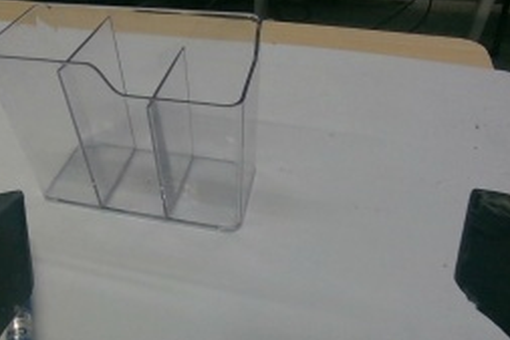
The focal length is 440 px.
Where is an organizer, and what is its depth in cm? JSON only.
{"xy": [89, 73], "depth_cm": 19.6}
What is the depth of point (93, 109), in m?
0.210
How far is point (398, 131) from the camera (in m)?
0.307
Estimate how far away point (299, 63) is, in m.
0.380
